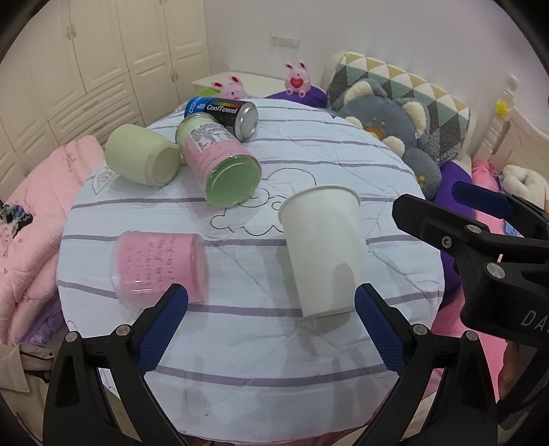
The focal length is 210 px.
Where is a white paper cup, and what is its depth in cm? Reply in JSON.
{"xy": [319, 219], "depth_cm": 14.6}
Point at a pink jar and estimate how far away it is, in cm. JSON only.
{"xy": [147, 262], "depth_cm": 13.2}
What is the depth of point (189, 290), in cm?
13.7
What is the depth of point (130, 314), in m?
0.154
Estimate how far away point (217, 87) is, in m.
0.578
